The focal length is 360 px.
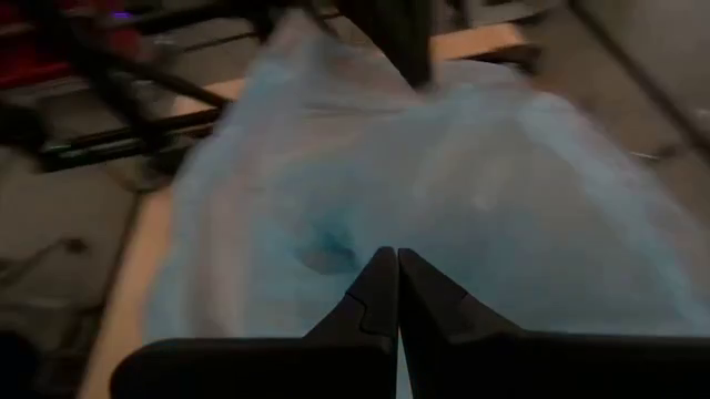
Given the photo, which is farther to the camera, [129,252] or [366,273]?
[129,252]

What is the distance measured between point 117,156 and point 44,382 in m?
0.45

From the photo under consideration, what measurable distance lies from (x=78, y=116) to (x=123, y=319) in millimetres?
2378

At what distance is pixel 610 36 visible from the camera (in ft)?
6.47

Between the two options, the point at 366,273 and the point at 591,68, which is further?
the point at 591,68

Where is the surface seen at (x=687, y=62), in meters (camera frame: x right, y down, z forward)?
(1.606, -0.679, 1.738)

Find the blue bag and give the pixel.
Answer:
(466, 190)

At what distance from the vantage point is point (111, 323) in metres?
0.54

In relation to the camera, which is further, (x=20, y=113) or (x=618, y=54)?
(x=618, y=54)

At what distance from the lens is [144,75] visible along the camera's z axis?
597 mm

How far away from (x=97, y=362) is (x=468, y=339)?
626 mm

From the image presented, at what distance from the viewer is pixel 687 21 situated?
1.91 metres

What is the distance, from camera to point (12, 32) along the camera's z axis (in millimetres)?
1945

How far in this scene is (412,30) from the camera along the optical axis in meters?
0.20

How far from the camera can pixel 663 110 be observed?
1599 millimetres

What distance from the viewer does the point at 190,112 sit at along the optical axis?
2.501ft

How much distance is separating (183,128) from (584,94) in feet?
5.99

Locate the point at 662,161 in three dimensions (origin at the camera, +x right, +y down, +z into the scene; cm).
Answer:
(124.5, -16.5, 145.2)
